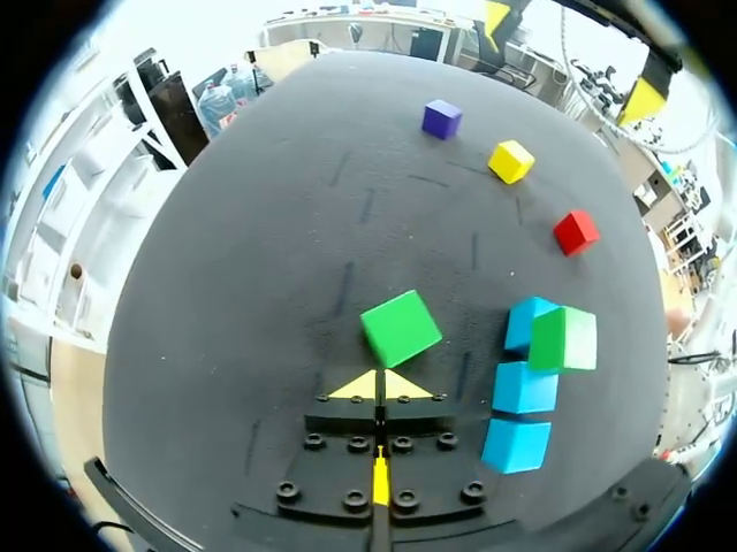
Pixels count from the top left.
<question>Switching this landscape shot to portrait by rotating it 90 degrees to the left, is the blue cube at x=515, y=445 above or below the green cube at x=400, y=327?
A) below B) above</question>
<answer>B) above</answer>
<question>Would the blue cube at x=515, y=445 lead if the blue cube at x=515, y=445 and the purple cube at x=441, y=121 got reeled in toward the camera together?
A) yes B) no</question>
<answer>A) yes</answer>
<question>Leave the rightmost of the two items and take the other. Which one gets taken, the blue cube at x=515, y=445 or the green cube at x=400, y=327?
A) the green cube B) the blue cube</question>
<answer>A) the green cube</answer>
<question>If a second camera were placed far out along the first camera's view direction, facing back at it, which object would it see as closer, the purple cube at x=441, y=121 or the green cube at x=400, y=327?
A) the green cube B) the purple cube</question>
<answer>B) the purple cube</answer>
